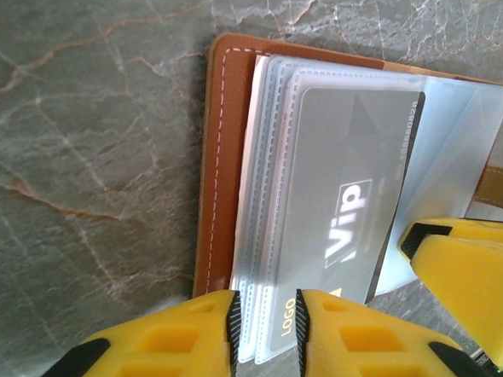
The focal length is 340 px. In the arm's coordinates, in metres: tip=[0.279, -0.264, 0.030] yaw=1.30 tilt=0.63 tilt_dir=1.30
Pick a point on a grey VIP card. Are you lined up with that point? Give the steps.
Grey VIP card: pixel (348, 158)
Spot straight below the gripper: (256, 292)
Gap right in the picture ≈ 0.033 m
Gap up in the picture ≈ 0.033 m
Picture right, in the arm's axes = (cos(yaw), sin(yaw)) = (cos(1.30), sin(1.30)) = (0.267, 0.964)
Picture up, in the arm's axes = (-sin(yaw), cos(yaw)) = (-0.964, 0.267)
Move = gap right · picture right + gap up · picture up = 0.033 · (0.267, 0.964) + 0.033 · (-0.964, 0.267) = (-0.023, 0.041) m
New position = tip + move = (0.279, -0.264) + (-0.023, 0.041) = (0.256, -0.223) m
Length of the move = √((-0.023)² + 0.041²) = 0.047 m
Lined up (within 0.02 m)? 0.047 ≥ 0.02, so no
